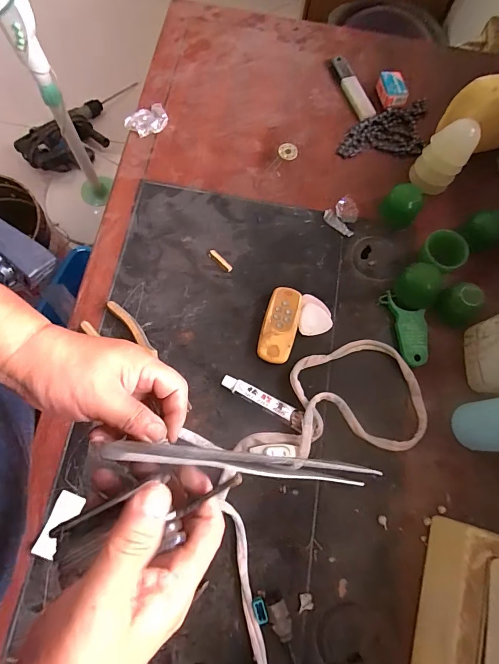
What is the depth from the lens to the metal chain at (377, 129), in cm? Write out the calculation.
Opposite edges: (337, 147), (424, 145)
Real size across the view ≈ 13.8 cm
Size in pixels = sqrt((424 - 337)^2 + (147 - 145)^2) = 87 px
Focal length ≈ 370 px
Depth = focal length * real size / size in pixels = 370 * 13.8 / 87 = 58.7 cm
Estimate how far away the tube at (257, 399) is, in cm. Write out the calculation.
Opposite edges: (223, 377), (301, 423)
Real size across the view ≈ 11.3 cm
Size in pixels = sqrt((301 - 223)^2 + (423 - 377)^2) = 91 px
Depth = focal length * real size / size in pixels = 370 * 11.3 / 91 = 45.9 cm
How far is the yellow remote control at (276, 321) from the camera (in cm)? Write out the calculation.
Opposite edges: (289, 287), (269, 363)
Real size across the view ≈ 10.4 cm
Size in pixels = sqrt((289 - 269)^2 + (363 - 287)^2) = 79 px
Depth = focal length * real size / size in pixels = 370 * 10.4 / 79 = 48.7 cm
